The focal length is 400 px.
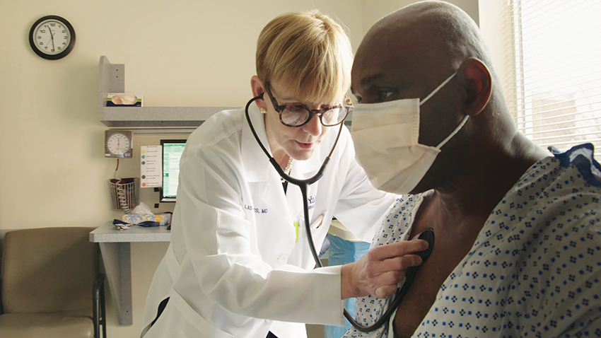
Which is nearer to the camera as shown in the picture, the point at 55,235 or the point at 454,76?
the point at 454,76

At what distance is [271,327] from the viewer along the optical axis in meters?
1.17

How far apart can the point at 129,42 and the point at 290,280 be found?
2611 millimetres

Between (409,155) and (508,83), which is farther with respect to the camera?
(508,83)

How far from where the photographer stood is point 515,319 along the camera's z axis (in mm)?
505

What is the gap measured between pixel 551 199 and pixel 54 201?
311cm

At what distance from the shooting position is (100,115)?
2.58 meters

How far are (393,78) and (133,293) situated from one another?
2860mm

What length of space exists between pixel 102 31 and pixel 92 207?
1259mm

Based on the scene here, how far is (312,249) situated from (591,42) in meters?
1.13

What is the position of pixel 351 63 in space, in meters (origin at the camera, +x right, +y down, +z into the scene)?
(0.13, -0.28, 1.07)

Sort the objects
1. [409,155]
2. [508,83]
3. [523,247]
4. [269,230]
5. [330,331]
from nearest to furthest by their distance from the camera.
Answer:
[523,247]
[409,155]
[269,230]
[508,83]
[330,331]

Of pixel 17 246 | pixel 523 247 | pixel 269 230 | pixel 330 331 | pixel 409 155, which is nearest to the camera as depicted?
pixel 523 247

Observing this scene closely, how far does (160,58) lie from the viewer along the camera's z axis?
2.92 metres

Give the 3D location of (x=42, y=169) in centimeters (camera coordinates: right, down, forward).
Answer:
(-182, 0, 283)

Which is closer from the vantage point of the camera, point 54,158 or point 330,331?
point 330,331

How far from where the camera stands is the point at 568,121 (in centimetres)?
139

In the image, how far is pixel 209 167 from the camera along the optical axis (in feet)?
3.35

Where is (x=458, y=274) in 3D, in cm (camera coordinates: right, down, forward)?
(23, 15, 57)

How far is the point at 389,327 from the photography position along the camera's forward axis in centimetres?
76

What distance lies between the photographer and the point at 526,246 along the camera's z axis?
0.52 meters

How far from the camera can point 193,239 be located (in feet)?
3.19

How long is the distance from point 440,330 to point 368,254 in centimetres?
24
